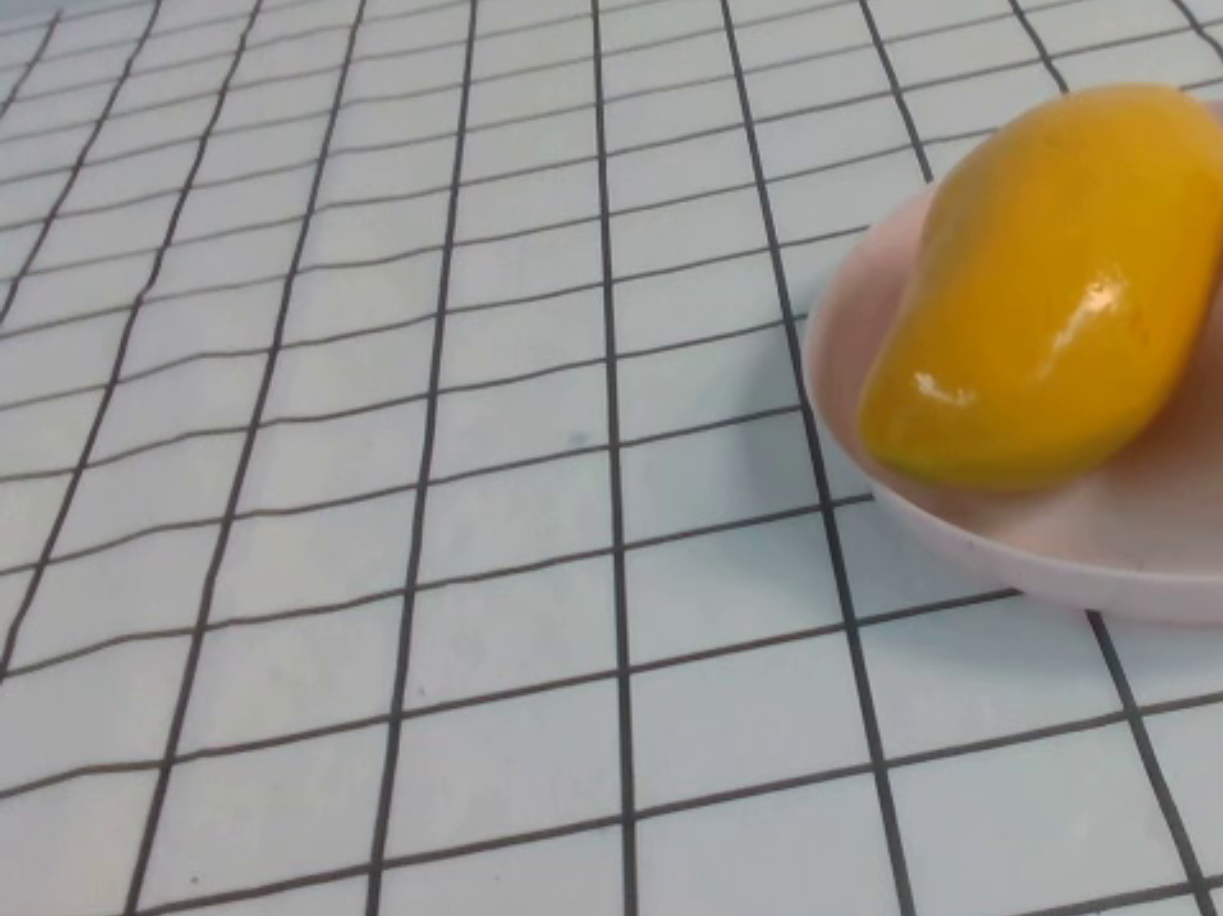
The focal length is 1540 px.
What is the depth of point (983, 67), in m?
0.49
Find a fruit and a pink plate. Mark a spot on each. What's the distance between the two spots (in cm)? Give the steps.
Fruit: at (1078, 239), depth ≈ 30.4 cm
Pink plate: at (1196, 528), depth ≈ 31.6 cm
Offset across the image ≈ 6.2 cm
Depth offset = 31.6 - 30.4 = 1.2 cm
Total distance = √(offset across the image² + depth offset²) = √(6.2² + 1.2²) = 6.3 cm
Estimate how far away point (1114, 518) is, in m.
0.32
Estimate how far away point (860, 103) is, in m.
0.48
